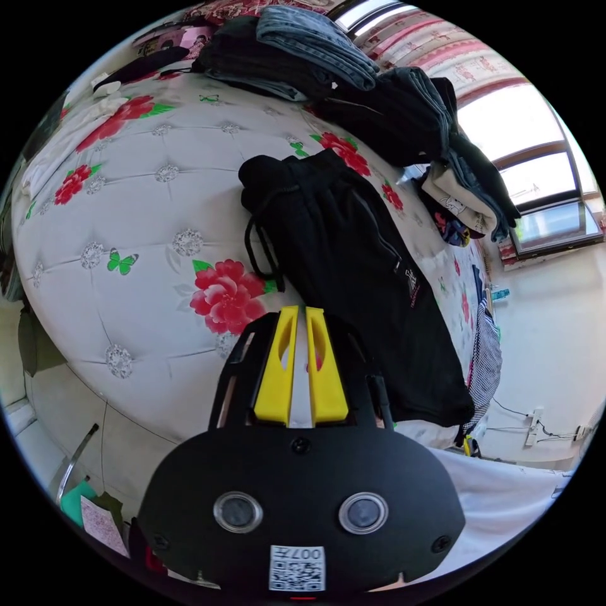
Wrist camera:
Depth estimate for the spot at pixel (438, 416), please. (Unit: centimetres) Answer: Roughly 47.2cm from the viewpoint.
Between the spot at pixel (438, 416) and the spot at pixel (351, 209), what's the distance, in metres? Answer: Estimated: 0.736m.
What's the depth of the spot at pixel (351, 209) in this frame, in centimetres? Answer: 29.9cm.
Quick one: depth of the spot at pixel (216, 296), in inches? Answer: Estimated at 8.9in.
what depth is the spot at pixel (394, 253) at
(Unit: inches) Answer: It's roughly 14.6in from the lens.
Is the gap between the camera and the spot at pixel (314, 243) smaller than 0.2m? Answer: no
